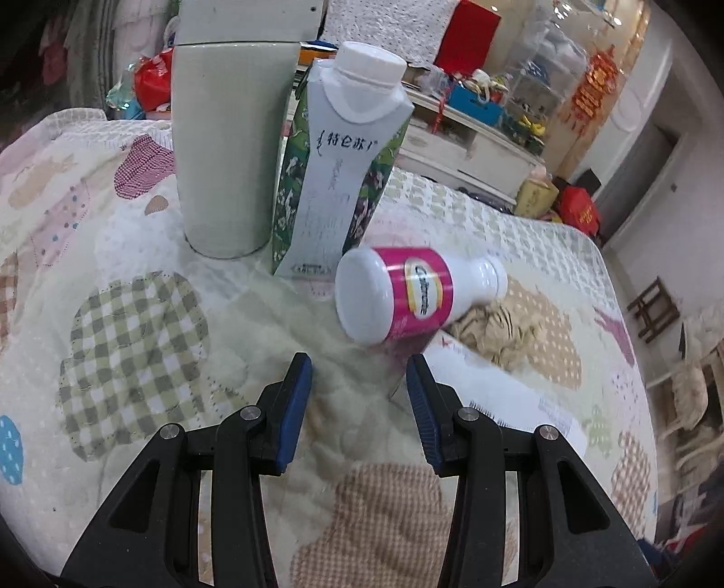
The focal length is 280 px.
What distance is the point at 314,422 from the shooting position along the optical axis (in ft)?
0.38

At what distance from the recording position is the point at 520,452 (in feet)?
0.20

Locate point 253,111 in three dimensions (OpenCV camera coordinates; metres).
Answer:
(-0.045, -0.080, 0.095)

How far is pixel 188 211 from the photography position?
0.13m

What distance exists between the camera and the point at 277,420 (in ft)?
0.25

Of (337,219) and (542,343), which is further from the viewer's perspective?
(542,343)

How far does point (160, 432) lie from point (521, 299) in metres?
0.26

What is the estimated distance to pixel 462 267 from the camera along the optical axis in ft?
0.49

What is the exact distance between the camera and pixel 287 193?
0.400 ft

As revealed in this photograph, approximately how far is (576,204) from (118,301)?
1.91m

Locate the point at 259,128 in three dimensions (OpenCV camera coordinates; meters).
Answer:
(-0.045, -0.076, 0.105)

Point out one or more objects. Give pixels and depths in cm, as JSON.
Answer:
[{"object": "pink bottle", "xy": [407, 291], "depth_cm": 12.4}]

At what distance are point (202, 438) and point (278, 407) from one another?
27mm

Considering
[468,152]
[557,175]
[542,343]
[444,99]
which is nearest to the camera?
[542,343]

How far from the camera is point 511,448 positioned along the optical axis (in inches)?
2.48

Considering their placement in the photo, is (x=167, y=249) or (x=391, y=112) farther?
(x=167, y=249)

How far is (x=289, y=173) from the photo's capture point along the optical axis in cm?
11.4

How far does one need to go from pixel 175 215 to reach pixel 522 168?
1702 mm
